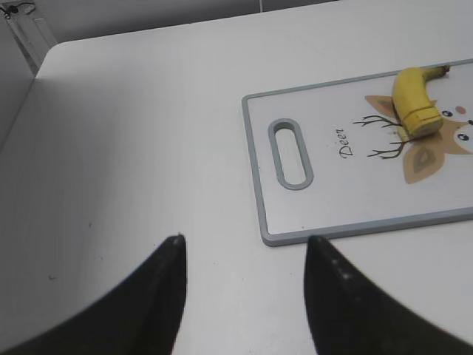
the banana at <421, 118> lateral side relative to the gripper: right
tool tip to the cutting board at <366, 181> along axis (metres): 0.260
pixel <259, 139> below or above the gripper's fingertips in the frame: above
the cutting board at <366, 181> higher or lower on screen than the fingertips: higher
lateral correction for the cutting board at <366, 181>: right
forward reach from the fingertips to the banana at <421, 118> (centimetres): 29.2
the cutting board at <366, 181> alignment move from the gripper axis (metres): right: 0.133; down: 0.079
